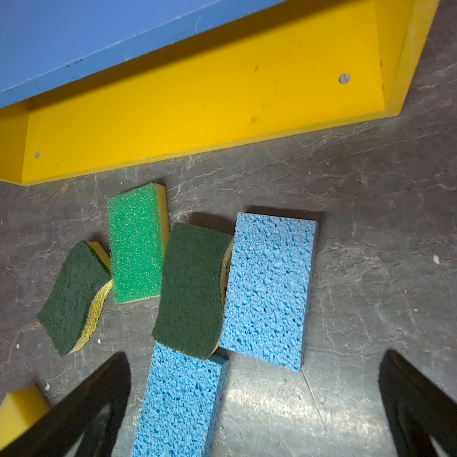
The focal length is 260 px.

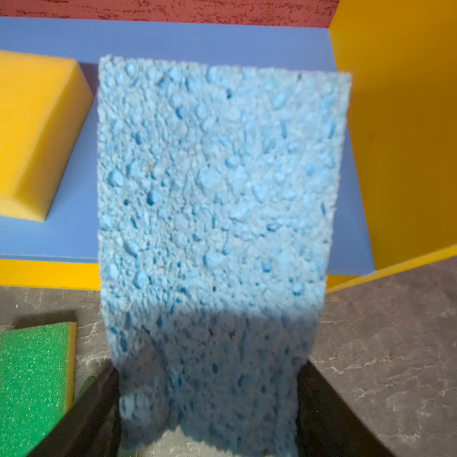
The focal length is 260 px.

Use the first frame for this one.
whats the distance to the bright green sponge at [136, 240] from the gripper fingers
226 millimeters.
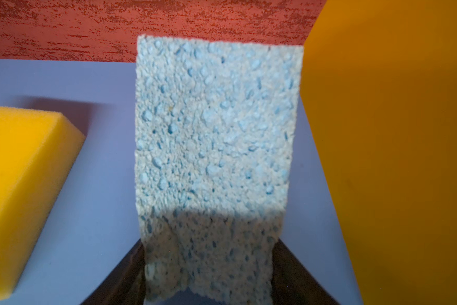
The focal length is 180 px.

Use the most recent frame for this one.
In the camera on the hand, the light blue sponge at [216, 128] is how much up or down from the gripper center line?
Just 60 millimeters up.
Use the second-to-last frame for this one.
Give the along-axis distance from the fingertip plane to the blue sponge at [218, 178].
I'd say 6 millimeters.
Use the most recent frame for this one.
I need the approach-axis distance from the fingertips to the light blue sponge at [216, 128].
The light blue sponge at [216, 128] is 6 millimeters ahead.
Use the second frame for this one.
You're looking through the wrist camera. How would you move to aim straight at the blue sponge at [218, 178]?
5 millimeters to the right and 66 millimeters up should do it.
